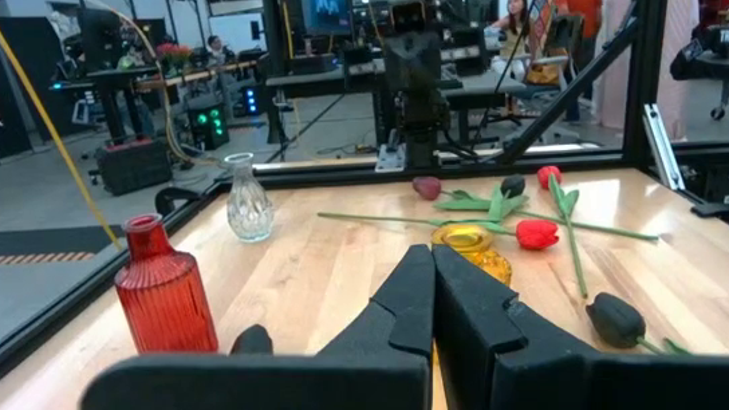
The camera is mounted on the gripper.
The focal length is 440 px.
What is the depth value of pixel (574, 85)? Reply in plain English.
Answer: Pixel (574, 85) appears at a camera distance of 0.673 m.
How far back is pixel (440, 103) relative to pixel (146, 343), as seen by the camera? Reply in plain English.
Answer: The depth of pixel (440, 103) exceeds that of pixel (146, 343) by 0.359 m.
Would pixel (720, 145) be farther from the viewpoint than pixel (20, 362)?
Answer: Yep
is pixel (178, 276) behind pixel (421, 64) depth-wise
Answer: Nope
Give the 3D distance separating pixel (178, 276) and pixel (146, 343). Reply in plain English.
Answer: The real-world distance between pixel (178, 276) and pixel (146, 343) is approximately 0.057 m.
